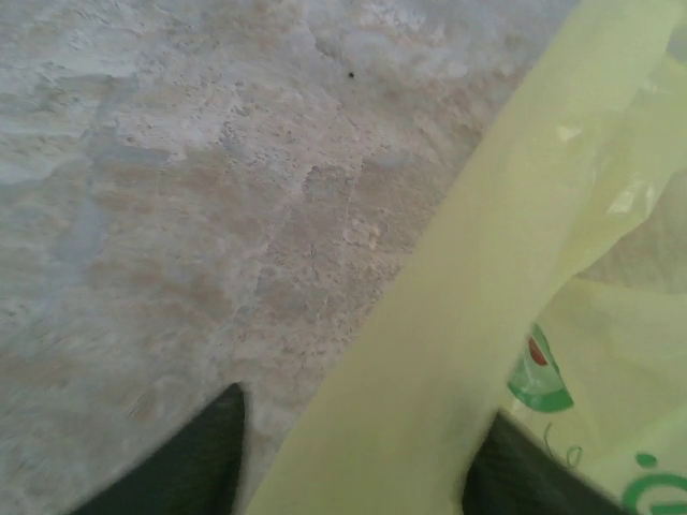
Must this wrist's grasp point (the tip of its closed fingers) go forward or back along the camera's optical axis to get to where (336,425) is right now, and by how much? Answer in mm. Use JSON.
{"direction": "forward", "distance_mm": 37}

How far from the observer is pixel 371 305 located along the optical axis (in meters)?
0.150

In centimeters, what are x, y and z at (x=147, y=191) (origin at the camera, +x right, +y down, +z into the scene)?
(-6.3, -2.2, 13.5)

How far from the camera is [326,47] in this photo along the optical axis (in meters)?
0.180

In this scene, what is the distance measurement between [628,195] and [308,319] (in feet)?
0.620

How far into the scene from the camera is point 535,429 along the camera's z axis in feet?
0.513

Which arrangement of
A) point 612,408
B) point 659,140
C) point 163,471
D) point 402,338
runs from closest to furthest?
point 163,471
point 402,338
point 612,408
point 659,140

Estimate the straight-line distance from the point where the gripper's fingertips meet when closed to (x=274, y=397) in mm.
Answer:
42

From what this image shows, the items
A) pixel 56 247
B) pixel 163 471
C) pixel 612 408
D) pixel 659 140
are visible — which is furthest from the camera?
pixel 659 140

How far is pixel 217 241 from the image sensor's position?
13.8 cm

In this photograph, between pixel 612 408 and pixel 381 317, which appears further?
pixel 612 408

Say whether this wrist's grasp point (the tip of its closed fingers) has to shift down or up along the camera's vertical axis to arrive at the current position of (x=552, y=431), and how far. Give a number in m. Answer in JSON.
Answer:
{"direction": "down", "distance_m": 0.033}

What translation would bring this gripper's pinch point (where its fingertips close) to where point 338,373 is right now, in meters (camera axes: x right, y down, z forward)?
(-0.003, 0.005, 0.043)

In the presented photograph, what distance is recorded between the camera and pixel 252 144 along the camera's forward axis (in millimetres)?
153

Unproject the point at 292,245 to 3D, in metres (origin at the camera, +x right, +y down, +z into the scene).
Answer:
(-0.017, -0.005, 0.147)

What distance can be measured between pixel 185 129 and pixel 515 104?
161 millimetres

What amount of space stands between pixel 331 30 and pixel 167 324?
0.142 m

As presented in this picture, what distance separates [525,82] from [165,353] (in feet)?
0.704

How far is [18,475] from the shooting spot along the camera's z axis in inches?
4.06

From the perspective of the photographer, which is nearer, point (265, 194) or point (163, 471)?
point (163, 471)

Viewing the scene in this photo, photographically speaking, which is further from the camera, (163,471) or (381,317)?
(381,317)

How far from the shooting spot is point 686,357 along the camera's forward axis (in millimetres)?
196

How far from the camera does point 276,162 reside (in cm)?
15.4

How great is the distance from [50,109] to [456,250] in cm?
15.0

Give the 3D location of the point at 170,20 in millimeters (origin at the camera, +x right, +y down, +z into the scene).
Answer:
(-65, -90, 157)

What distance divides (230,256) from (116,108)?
0.207 ft

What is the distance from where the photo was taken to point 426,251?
16.6cm
